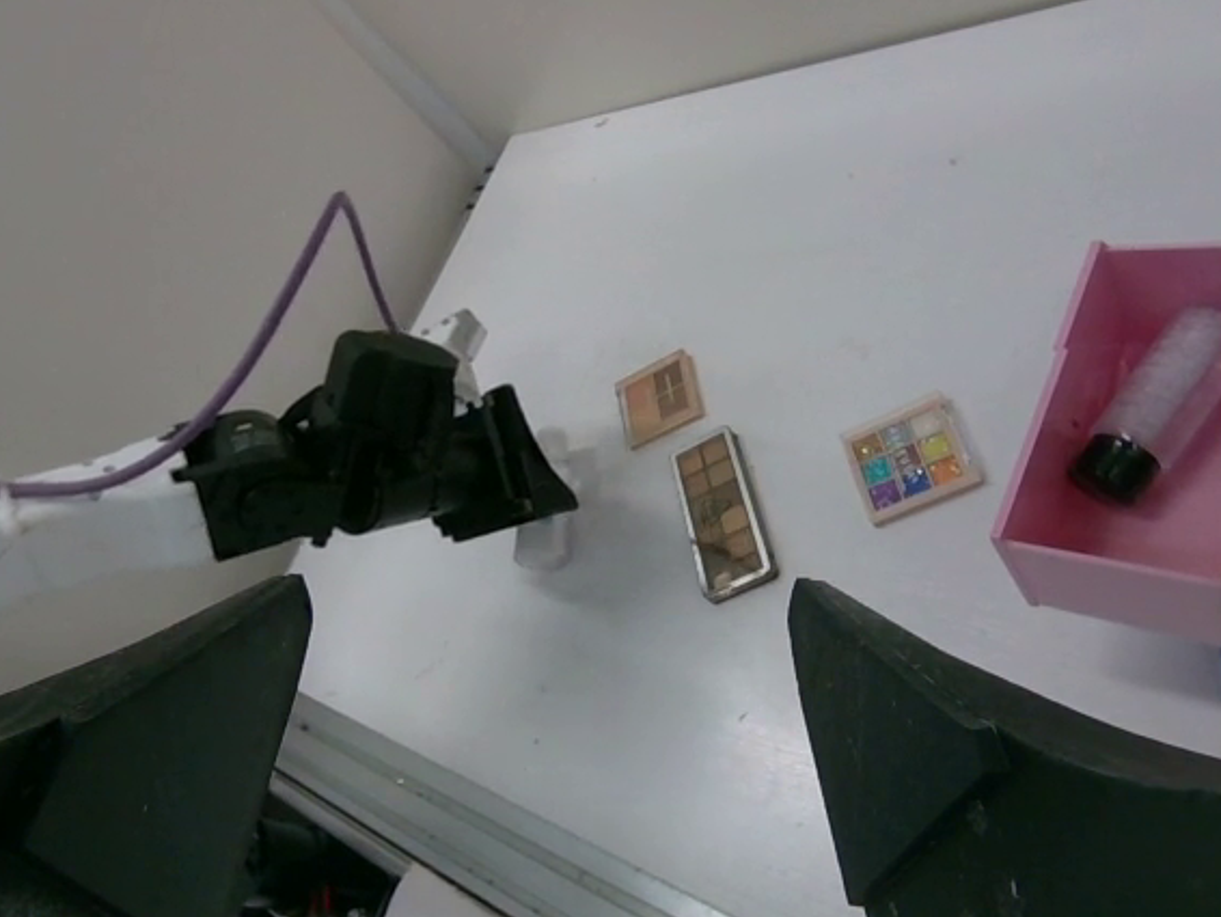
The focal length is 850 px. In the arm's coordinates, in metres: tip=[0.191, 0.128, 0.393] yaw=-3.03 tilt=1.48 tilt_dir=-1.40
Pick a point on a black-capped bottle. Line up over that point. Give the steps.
Black-capped bottle: pixel (1157, 398)
Where the gripper would land: (1022, 886)
Error right in the image ≈ 0.125 m
Error up in the image ≈ 0.168 m
Image right, in the arm's axes = (cos(yaw), sin(yaw)) = (cos(-3.03), sin(-3.03)) = (-0.994, -0.111)
Image up, in the arm's axes = (-sin(yaw), cos(yaw)) = (0.111, -0.994)
Move = error right × image right + error up × image up = 0.125 × (-0.994, -0.111) + 0.168 × (0.111, -0.994) = (-0.106, -0.181) m
Goal = tip + move = (0.191, 0.128) + (-0.106, -0.181) = (0.085, -0.053) m
Distance to move = √((-0.106)² + (-0.181)²) = 0.210 m
Lined up already (within 0.02 m)? 0.210 ≥ 0.02, so no
